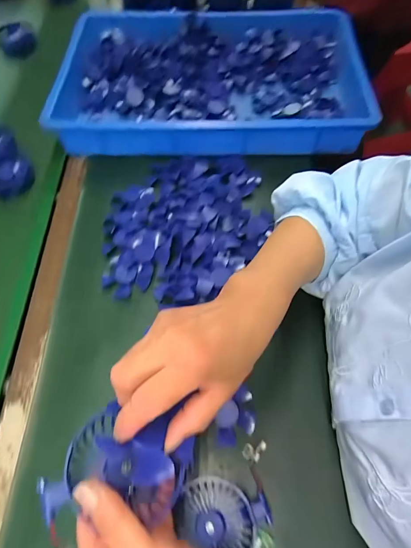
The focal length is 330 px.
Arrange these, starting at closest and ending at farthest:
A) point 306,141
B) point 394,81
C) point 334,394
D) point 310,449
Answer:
point 334,394 → point 310,449 → point 306,141 → point 394,81

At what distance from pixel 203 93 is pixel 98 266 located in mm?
405

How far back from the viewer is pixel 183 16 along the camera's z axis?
0.72 meters

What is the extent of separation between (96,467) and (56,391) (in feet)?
0.58

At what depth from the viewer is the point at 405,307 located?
10.74 inches

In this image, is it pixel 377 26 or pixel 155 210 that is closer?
pixel 155 210

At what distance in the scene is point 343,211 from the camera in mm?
354

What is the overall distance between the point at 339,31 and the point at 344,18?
0.087 feet

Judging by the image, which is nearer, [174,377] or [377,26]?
[174,377]

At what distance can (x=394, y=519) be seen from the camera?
22.9 centimetres

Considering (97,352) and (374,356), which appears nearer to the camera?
(374,356)

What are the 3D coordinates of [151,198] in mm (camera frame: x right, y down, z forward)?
(-89, -121, 561)

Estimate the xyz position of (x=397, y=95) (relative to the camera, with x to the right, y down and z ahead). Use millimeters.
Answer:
(703, -647, 1278)

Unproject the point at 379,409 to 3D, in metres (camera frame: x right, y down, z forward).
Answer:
(0.143, 0.112, 0.265)

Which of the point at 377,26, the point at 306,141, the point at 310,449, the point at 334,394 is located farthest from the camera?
the point at 377,26

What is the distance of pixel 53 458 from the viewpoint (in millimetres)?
369

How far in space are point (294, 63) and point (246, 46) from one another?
10.7 centimetres

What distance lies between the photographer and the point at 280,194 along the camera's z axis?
394 millimetres

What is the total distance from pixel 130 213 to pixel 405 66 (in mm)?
1159

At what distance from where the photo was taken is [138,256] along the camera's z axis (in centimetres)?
49.7

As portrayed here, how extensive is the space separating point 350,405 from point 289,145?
452 mm

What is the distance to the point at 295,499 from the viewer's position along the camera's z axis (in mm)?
380

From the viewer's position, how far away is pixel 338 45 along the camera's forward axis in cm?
72.2
